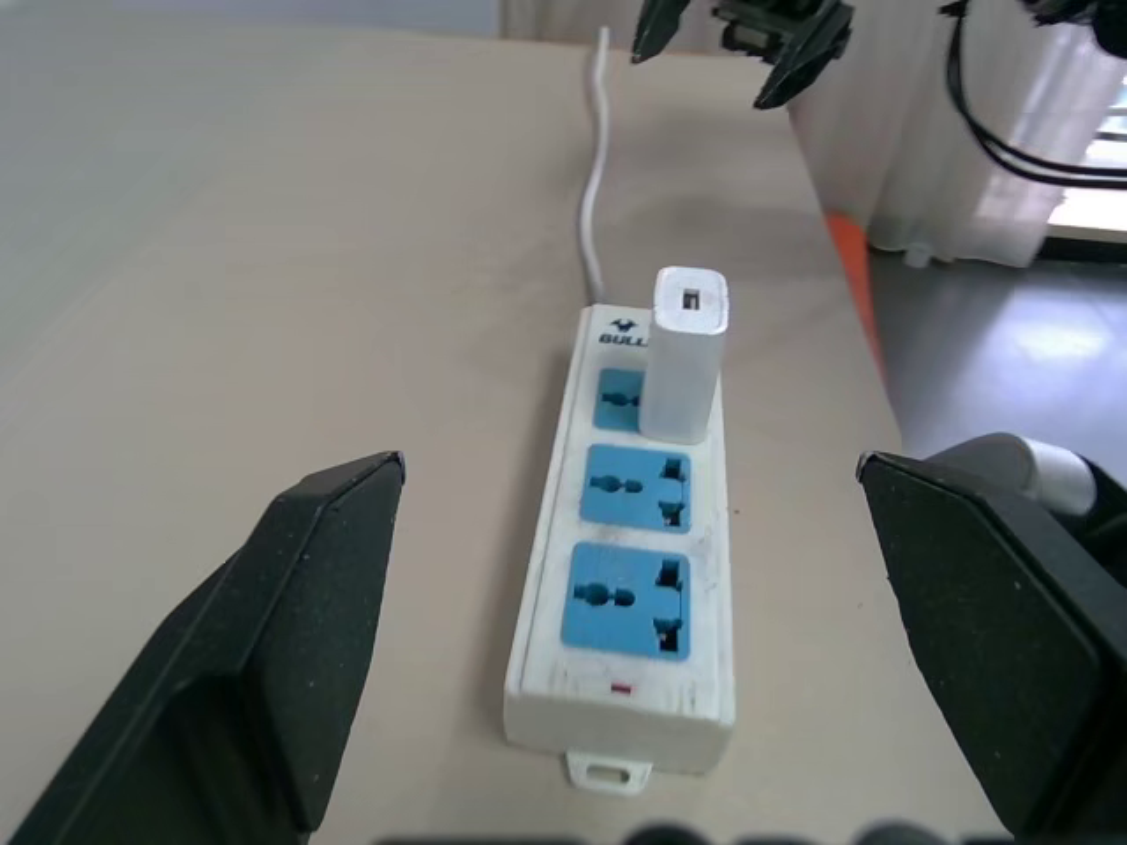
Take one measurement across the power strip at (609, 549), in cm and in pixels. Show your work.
Actual size ≈ 5.6 cm
Edges: (534, 544), (729, 557)
Size in the image = √((729 − 534)² + (557 − 544)²) = 195 px
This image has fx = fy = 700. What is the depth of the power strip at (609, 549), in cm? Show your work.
Distance from the camera = focal length × actual size ÷ size in the image = 700 × 5.6 ÷ 195 = 20.1 cm
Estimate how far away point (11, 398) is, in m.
0.28
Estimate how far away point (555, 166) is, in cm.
46.9
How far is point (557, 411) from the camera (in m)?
0.29
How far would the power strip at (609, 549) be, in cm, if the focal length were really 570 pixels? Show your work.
Distance from the camera = focal length × actual size ÷ size in the image = 570 × 5.6 ÷ 195 = 16.4 cm
